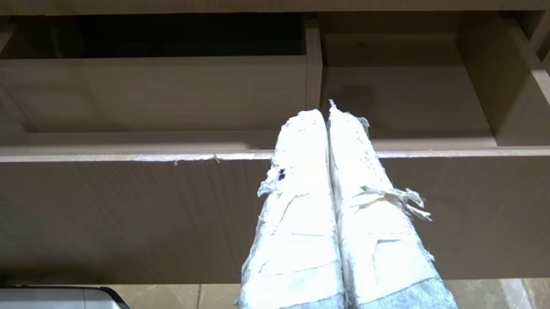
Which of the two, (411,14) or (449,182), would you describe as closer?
(449,182)

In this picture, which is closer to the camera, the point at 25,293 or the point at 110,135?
the point at 25,293

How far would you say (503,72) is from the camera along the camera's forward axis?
53.5 cm

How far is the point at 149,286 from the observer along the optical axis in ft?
2.46

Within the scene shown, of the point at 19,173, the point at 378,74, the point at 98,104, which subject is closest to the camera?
the point at 19,173

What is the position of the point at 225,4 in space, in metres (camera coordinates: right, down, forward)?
(-0.057, -0.175, 0.466)

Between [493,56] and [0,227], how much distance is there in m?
0.63

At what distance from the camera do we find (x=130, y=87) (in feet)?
1.77

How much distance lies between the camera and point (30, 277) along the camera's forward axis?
50.1cm

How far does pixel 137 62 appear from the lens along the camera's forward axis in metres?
0.51

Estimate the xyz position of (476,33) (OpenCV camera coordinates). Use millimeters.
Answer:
(314, -189, 608)

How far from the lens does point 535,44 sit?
0.51 meters

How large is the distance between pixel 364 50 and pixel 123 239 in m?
0.49

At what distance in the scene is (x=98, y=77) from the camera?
1.717 ft

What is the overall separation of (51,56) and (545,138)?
26.94 inches

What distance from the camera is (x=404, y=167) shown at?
30.0cm

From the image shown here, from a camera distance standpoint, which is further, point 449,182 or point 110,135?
point 110,135

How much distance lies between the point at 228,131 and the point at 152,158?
12.08 inches

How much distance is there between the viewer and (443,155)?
29.1 cm

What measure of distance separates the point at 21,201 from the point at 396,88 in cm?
52.1

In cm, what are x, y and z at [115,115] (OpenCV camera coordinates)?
(-22.6, -5.6, 57.8)

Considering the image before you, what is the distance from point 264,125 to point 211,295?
345 mm

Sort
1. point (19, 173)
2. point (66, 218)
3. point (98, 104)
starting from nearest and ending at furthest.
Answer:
point (19, 173) → point (66, 218) → point (98, 104)
